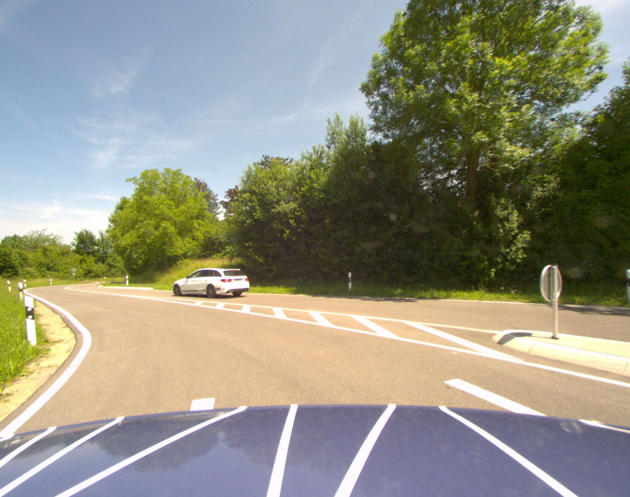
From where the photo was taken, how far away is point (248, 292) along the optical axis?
13.8 m

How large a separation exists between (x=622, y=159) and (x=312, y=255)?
45.5 ft

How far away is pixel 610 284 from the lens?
1144cm

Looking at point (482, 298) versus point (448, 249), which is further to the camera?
point (448, 249)

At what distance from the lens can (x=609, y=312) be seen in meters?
8.55

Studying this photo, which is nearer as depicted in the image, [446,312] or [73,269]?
[446,312]

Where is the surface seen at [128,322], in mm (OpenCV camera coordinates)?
(-5677, 2222, 8274)

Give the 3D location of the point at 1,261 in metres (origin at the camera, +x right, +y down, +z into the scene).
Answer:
(-44.75, 1.77, 38.02)

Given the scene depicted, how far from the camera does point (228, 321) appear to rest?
26.8ft

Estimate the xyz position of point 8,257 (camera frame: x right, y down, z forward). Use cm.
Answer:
(-4454, 124, 3879)

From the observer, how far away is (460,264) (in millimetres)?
14373

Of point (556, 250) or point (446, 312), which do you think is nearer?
point (446, 312)

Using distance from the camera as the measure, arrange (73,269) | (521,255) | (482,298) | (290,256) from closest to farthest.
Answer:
(482,298) → (521,255) → (290,256) → (73,269)

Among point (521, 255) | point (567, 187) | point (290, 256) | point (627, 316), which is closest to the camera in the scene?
point (627, 316)

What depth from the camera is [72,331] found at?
7.10 m

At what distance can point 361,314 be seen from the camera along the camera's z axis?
900 cm

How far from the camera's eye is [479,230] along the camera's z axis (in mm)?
12564

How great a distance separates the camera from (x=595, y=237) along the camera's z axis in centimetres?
1141

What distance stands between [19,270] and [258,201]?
46924 millimetres

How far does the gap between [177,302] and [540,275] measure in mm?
15632

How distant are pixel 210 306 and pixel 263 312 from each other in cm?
295

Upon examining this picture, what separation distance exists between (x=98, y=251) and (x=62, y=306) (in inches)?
2569

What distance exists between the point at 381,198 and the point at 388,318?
9.61 meters
